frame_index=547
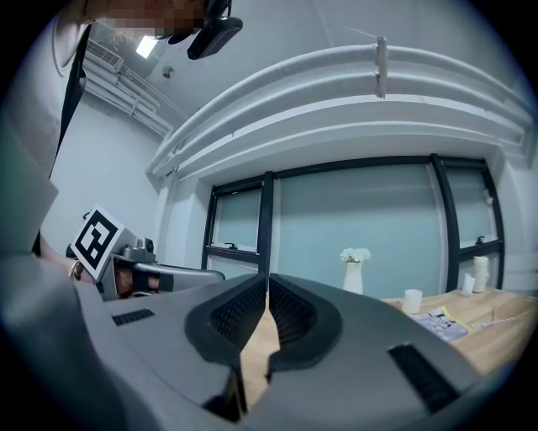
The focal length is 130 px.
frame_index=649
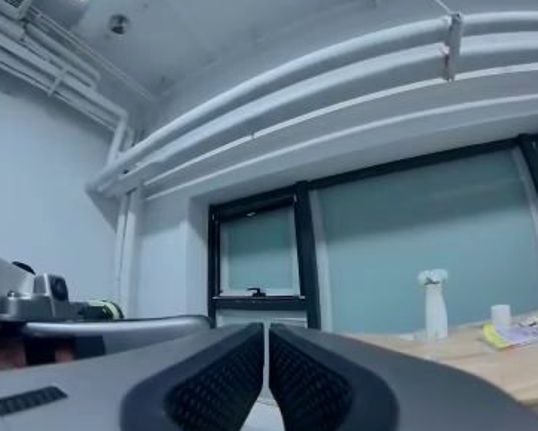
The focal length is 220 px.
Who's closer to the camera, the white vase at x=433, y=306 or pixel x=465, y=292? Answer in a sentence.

Between the white vase at x=433, y=306 and pixel x=465, y=292, the one that comes first in depth is the white vase at x=433, y=306.

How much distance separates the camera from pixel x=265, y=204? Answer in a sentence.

The estimated depth of pixel x=265, y=204 from the camera is 1.803 meters.

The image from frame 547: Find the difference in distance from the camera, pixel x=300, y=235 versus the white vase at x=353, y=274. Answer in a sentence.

Relative to the camera, pixel x=300, y=235 is deeper than the white vase at x=353, y=274 by 0.658 meters.

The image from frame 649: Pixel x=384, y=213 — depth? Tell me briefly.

Pixel x=384, y=213 has a depth from the camera of 1.428 meters.

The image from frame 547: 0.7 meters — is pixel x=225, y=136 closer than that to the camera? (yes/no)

No

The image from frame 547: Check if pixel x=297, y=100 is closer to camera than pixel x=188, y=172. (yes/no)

Yes

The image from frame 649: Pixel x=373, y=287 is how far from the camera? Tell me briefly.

The depth of pixel x=373, y=287 is 1.348 meters.

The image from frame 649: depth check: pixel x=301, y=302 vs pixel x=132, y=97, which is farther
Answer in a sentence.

Of pixel x=301, y=302 and pixel x=132, y=97, the more distant from the viewpoint is pixel x=132, y=97.

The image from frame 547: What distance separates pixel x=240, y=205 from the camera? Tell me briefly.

Looking through the camera, pixel x=240, y=205 is about 1.492 meters away.

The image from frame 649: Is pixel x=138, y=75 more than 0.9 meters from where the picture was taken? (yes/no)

Yes

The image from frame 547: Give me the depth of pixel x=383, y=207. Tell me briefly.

The distance from the camera to pixel x=383, y=207 is 0.828 meters.

